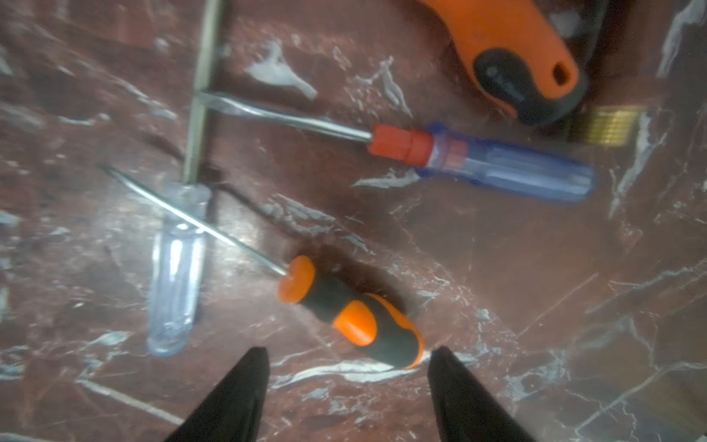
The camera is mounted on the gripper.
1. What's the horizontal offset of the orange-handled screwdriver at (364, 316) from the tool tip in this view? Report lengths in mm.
Close to 7 mm right.
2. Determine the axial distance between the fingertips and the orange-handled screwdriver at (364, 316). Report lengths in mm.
About 19 mm, forward only.
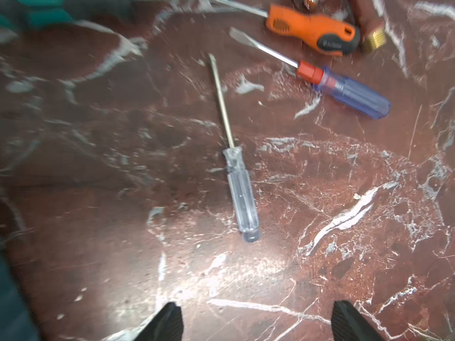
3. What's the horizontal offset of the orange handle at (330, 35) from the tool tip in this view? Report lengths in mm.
Close to 63 mm right.
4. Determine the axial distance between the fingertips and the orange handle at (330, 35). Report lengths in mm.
About 163 mm, forward only.
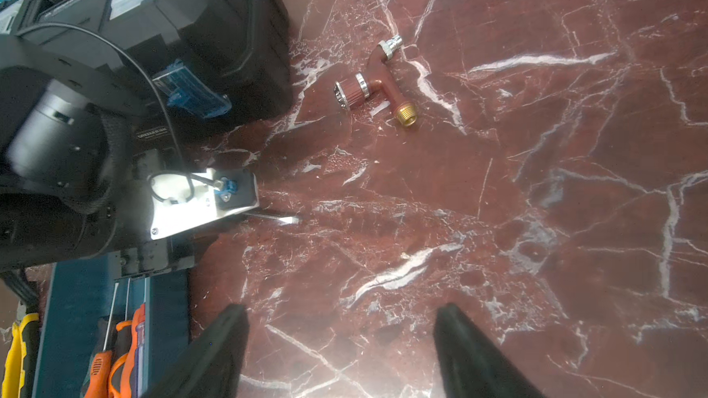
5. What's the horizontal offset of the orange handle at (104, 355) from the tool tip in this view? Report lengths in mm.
Close to 275 mm left.
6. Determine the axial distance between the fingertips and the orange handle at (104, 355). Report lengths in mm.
About 125 mm, forward only.
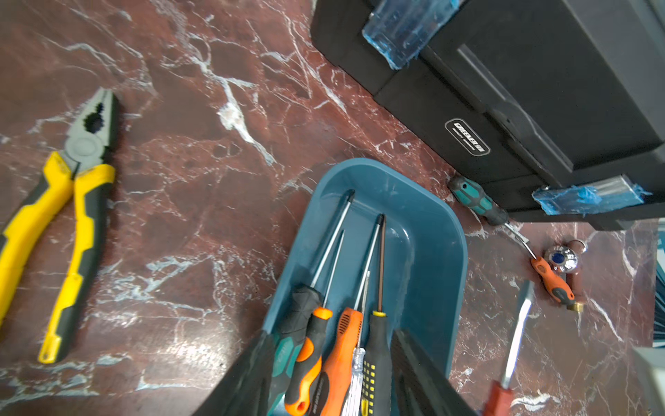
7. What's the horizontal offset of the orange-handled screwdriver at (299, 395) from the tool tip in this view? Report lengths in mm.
Close to 26 mm left.
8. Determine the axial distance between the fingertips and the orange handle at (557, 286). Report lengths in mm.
About 201 mm, forward only.
